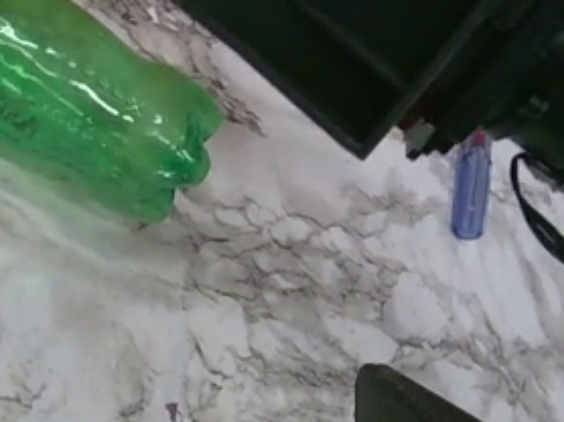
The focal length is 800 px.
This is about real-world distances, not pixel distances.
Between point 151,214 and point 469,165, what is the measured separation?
36.5cm

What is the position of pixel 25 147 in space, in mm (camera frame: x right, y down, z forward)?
(-94, -24, 285)

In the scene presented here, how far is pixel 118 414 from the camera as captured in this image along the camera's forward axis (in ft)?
1.07

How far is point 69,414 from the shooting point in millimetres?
308

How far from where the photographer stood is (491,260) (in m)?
0.65

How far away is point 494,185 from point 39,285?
45.6 cm

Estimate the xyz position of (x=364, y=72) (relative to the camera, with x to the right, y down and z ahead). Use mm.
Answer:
(24, -41, 250)

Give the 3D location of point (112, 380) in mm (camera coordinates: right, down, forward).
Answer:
(-72, 72, 330)

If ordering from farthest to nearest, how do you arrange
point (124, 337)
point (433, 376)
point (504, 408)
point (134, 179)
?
1. point (504, 408)
2. point (433, 376)
3. point (124, 337)
4. point (134, 179)

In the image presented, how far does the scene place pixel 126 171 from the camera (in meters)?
0.30

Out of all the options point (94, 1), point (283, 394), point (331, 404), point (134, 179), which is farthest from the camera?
point (331, 404)

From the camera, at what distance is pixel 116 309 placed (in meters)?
0.34

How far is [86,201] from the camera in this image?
34.1 cm

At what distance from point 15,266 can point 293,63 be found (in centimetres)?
13.8

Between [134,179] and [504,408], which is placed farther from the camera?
[504,408]

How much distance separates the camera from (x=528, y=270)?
0.70m

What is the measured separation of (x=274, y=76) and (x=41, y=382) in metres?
0.15

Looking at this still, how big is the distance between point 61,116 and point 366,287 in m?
0.27

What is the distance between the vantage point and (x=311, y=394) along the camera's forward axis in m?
0.43

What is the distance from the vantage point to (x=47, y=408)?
0.985 ft

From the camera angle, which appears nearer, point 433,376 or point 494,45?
point 494,45

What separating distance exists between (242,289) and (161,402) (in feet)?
0.27

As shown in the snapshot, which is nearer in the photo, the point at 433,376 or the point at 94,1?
the point at 94,1
